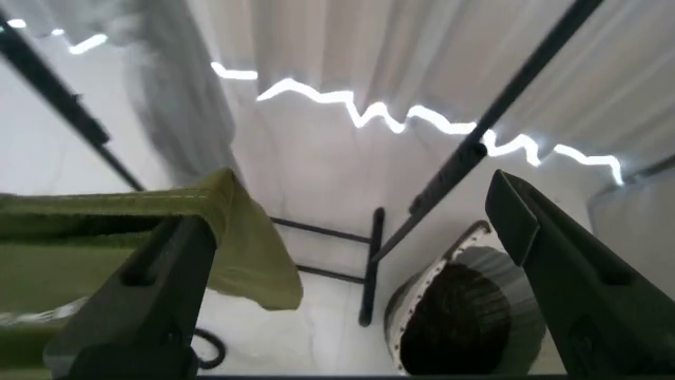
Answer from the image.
Distance of the spot at pixel column 507, row 341 from the lens? Answer in a sentence.

The camera is 94.2 centimeters from the spot at pixel column 507, row 341.

Does the camera see the spot at pixel column 435, row 114 from a shorter distance than the spot at pixel column 457, row 60?

No.

Give the depth of the spot at pixel column 371, row 33 relative to the camera. Tell me briefly.

Roughly 111.8 centimeters from the viewpoint.

How far from the spot at pixel column 363, row 241 is the spot at pixel column 45, row 136? Tell me briefly.

Just about 121.4 centimeters.

camera to the spot at pixel column 488, row 37 distance pls
Answer in a sentence.

It's roughly 104.6 centimeters from the lens.

What's the straight distance from the spot at pixel column 457, row 60 over to the spot at pixel column 488, row 37? Tell me briefly.

Best guess: 12.6 centimeters.

How far does the camera sit from the spot at pixel column 363, row 241? Tell me briefly.

Depth: 118.9 centimeters.

